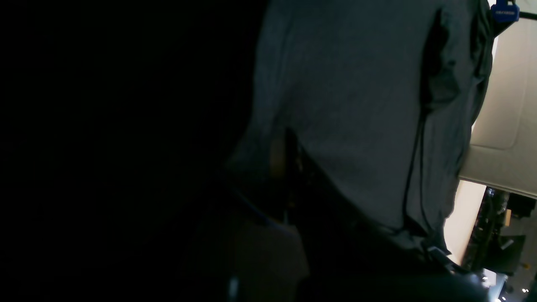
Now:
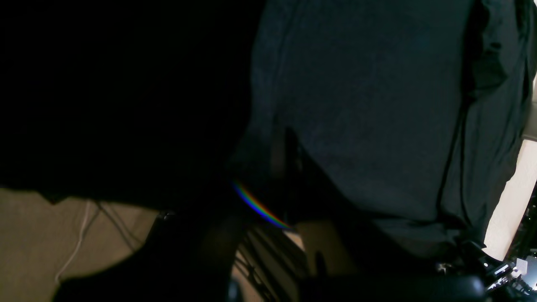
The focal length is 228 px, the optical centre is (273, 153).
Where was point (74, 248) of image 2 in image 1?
out of view
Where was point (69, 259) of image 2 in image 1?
out of view
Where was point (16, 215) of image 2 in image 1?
out of view
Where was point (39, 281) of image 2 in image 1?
out of view
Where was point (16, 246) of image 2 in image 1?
out of view
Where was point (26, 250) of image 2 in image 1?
out of view
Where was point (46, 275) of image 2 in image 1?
out of view
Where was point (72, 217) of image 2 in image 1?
out of view
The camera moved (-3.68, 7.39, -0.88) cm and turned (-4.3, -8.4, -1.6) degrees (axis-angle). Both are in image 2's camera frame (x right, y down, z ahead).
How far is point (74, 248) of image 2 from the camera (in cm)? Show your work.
Match in image 1: out of view, so can't triangulate
Depth by eye ≈ 73.3 cm
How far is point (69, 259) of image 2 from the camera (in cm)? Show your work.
Match in image 1: out of view, so can't triangulate
Depth by eye ≈ 73.5 cm
